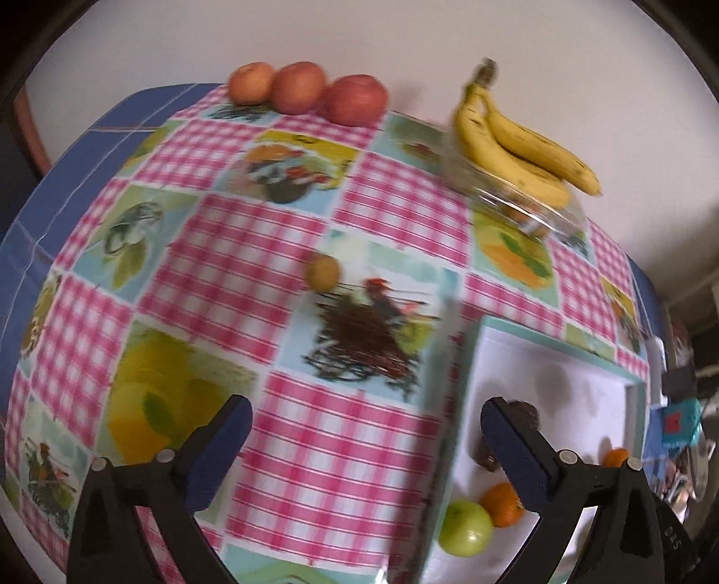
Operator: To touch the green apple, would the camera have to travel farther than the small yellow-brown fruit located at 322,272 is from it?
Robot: No
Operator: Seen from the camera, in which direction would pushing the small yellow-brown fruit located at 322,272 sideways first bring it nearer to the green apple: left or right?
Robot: Right
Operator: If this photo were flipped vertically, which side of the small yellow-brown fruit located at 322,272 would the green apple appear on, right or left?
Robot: Right
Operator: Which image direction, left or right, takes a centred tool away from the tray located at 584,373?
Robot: Left
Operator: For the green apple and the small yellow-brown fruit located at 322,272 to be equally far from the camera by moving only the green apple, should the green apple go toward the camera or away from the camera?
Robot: Away from the camera
